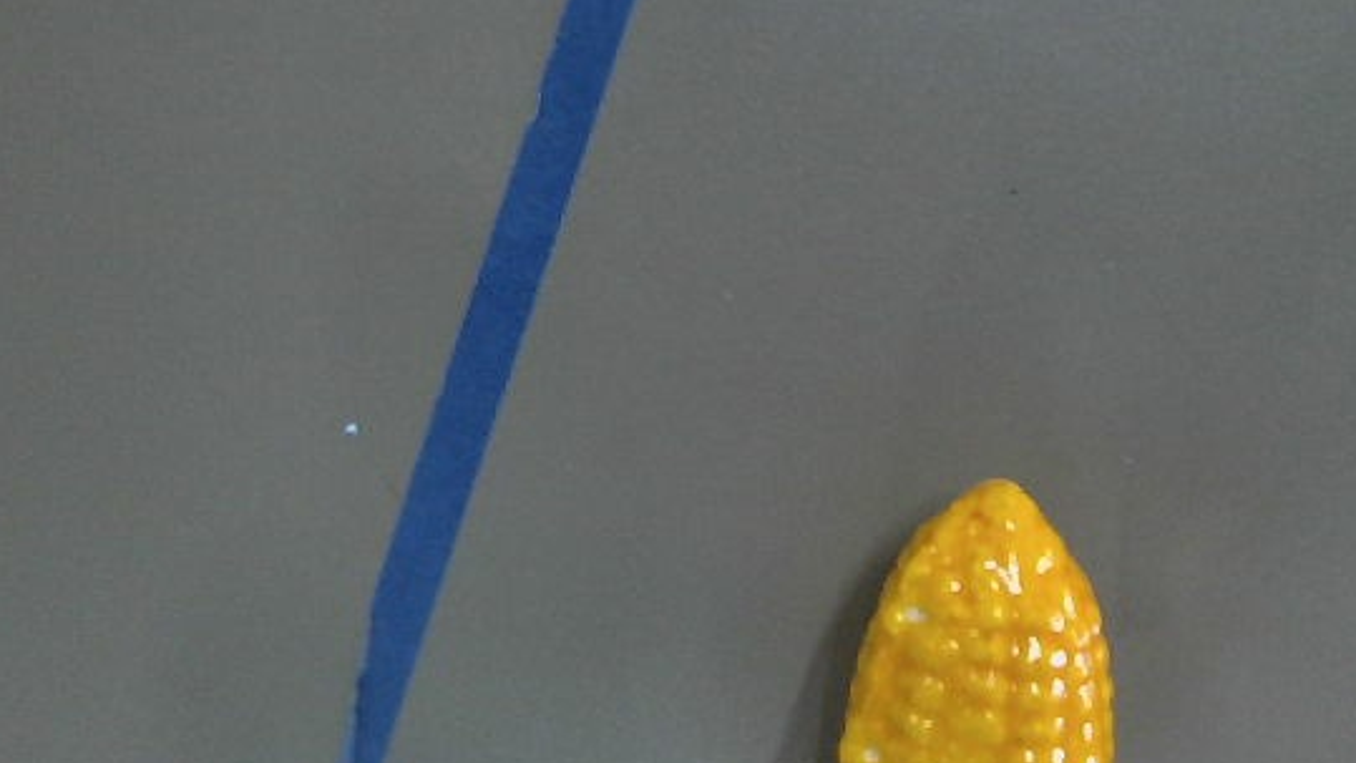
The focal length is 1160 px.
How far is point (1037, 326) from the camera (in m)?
0.186
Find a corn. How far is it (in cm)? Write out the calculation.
Location: (974, 751)
Edges: (854, 679), (1108, 679)
Apparent span = 1108 - 854 = 254 px
True span ≈ 3.6 cm
Distance = focal length × true span / apparent span = 1160 × 3.6 / 254 = 16.4 cm
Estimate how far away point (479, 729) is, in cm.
19.6
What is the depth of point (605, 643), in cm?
19.4
